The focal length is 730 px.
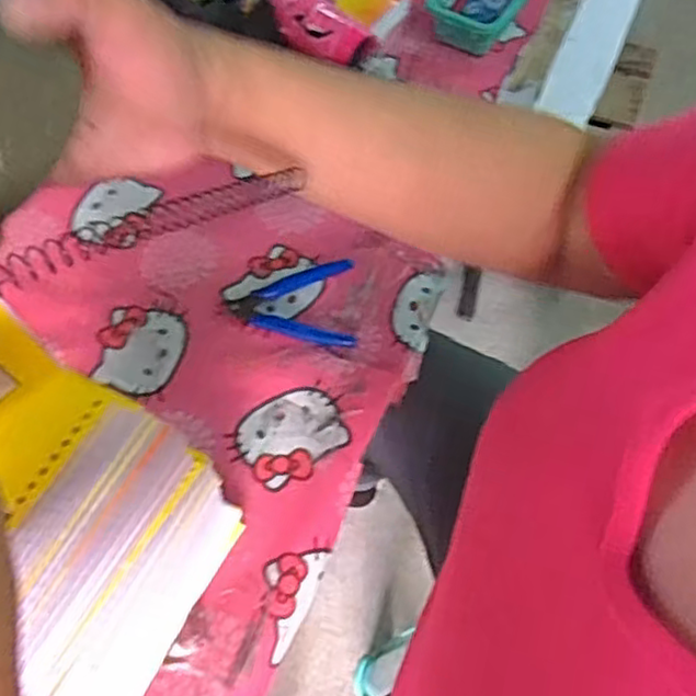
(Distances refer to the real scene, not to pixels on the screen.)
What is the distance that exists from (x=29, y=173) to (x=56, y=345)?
1.219 feet

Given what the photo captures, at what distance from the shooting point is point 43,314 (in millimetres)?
639

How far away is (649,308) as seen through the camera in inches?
10.98

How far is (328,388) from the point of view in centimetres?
60.1

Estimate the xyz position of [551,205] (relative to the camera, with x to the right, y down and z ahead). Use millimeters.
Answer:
(109, -76, 377)

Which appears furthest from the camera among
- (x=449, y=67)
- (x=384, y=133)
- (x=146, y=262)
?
(x=449, y=67)

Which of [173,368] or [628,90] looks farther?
[628,90]

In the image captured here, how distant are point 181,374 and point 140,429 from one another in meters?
0.279

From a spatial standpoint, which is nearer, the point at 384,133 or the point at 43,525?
the point at 43,525

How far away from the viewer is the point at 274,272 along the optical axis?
0.653m

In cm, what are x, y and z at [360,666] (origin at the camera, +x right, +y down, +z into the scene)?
(2.1, 49.4, 116.8)

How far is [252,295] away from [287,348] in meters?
0.059

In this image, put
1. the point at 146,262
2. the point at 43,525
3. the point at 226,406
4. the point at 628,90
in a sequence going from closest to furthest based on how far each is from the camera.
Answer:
the point at 43,525 → the point at 226,406 → the point at 146,262 → the point at 628,90

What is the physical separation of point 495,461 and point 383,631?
96.3cm

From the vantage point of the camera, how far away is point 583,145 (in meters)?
0.376

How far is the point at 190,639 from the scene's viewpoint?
1.704 feet

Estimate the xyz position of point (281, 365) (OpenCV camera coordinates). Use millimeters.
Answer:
(-55, 14, 610)

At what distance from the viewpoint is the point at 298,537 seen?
54.8cm

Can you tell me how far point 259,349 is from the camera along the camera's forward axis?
24.48 inches

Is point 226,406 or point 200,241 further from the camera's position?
point 200,241

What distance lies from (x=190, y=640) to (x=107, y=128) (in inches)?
13.90

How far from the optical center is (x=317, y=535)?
54.8 centimetres

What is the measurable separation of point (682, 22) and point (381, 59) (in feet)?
4.398
